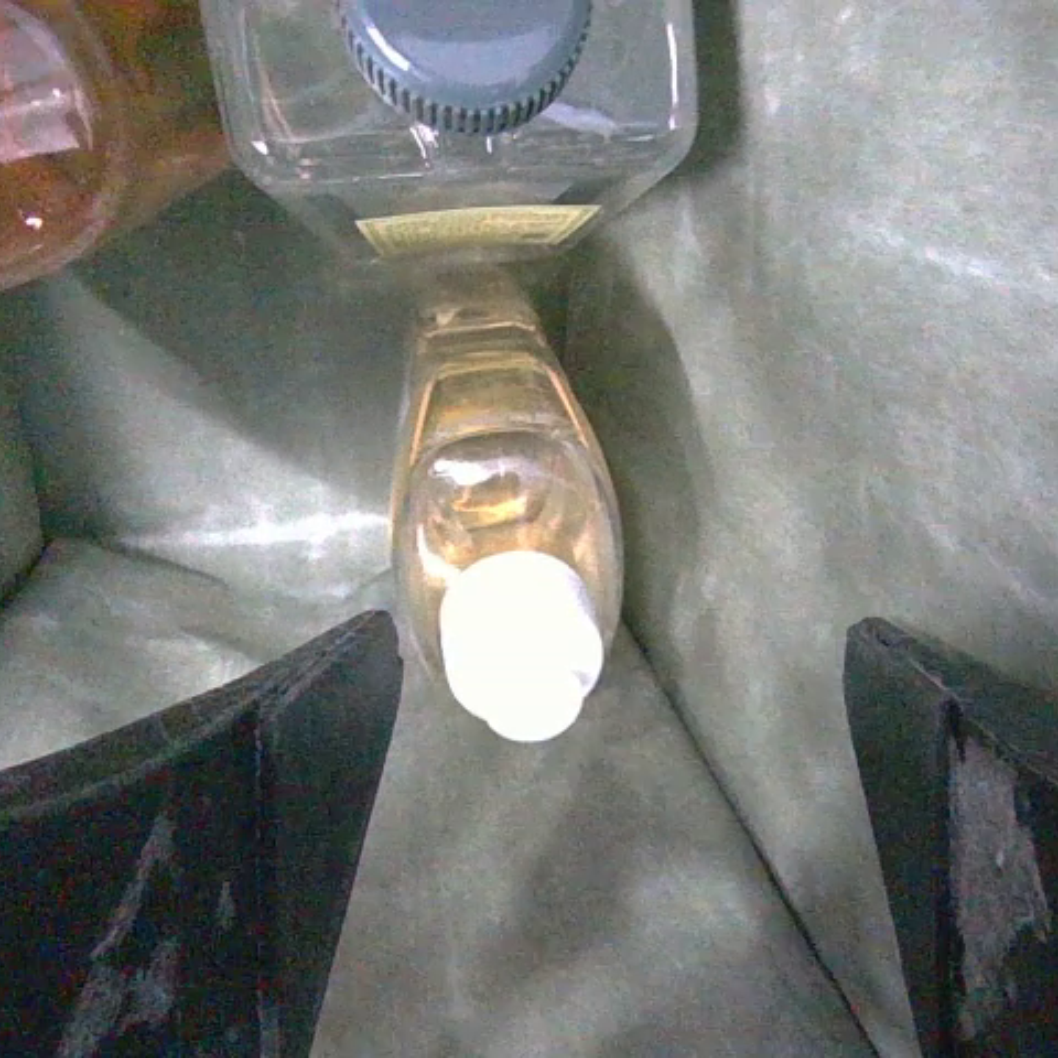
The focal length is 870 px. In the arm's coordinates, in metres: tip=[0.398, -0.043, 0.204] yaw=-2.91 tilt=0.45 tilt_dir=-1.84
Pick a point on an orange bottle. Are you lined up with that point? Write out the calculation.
Orange bottle: at (73, 109)
Spot straight below the gripper: (595, 506)
Error right in the picture: about -0.076 m
Error up in the picture: about 0.079 m
Picture right, in the arm's axes = (cos(yaw), sin(yaw)) = (cos(-2.91), sin(-2.91)) = (-0.973, -0.230)
Picture up, in the arm's axes = (-sin(yaw), cos(yaw)) = (0.230, -0.973)
Move = error right * picture right + error up * picture up = -0.076 * (-0.973, -0.230) + 0.079 * (0.230, -0.973) = (0.092, -0.059) m
New position = tip + move = (0.398, -0.043) + (0.092, -0.059) = (0.490, -0.102) m
Distance to move = sqrt(0.092^2 + (-0.059)^2) = 0.109 m
Lined up (within 0.02 m)? 0.109 >= 0.02, so no
